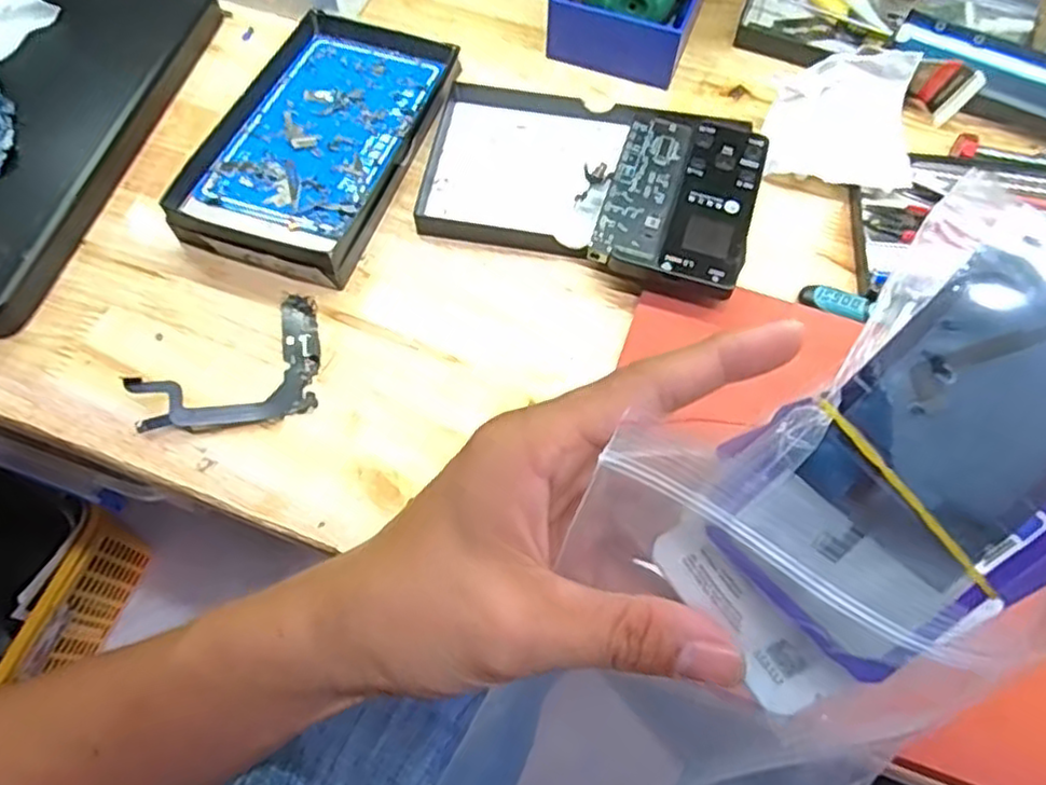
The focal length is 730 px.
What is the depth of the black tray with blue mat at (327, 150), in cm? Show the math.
Opposite edges: (371, 24), (243, 261)
Real span ≈ 15.4 cm
Apparent span = √((371 − 243)² + (261 − 24)²) = 269 px
Distance = focal length × real span ÷ apparent span = 730 × 15.4 ÷ 269 = 41.8 cm
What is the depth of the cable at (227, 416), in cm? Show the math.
Opposite edges: (138, 432), (320, 342)
Real span ≈ 10.0 cm
Apparent span = √((320 − 138)² + (432 − 342)²) = 203 px
Distance = focal length × real span ÷ apparent span = 730 × 10.0 ÷ 203 = 36.0 cm
